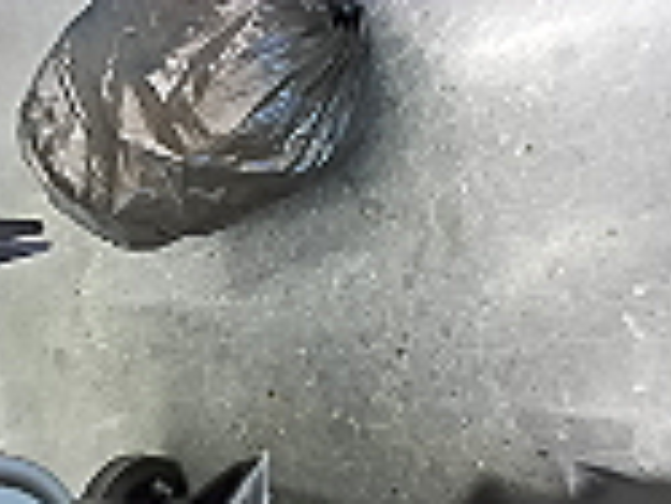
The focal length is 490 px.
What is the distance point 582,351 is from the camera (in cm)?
40.2

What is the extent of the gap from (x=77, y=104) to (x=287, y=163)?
0.20 m

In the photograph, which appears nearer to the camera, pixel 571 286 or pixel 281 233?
pixel 571 286

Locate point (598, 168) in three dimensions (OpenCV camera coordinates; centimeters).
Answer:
(21.6, -6.8, 38.9)

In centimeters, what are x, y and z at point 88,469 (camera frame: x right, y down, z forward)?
(-44.5, 39.3, 89.1)

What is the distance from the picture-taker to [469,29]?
0.45 m

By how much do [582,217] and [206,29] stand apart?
0.33 meters

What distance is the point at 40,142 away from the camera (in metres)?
0.47

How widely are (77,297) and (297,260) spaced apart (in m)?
0.52

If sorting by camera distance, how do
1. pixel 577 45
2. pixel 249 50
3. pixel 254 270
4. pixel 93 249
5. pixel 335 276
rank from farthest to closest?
pixel 93 249 > pixel 254 270 > pixel 335 276 > pixel 577 45 > pixel 249 50

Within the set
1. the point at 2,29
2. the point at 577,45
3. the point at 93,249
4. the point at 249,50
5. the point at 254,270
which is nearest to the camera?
the point at 249,50

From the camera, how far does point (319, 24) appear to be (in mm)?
373

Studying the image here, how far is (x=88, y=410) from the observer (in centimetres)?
88.2

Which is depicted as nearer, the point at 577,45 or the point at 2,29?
the point at 577,45

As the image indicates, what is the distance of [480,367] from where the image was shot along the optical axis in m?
0.45

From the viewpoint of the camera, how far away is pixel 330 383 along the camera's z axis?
560 millimetres

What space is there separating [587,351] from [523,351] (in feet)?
0.17

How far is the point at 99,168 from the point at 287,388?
1.072 ft

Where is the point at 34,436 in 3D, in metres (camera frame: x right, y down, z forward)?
(-0.615, 0.380, 1.015)

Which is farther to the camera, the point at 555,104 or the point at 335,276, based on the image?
the point at 335,276

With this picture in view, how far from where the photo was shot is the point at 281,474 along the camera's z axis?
61.2 cm

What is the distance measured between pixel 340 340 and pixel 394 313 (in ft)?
0.26

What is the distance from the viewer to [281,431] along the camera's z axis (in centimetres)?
60.8
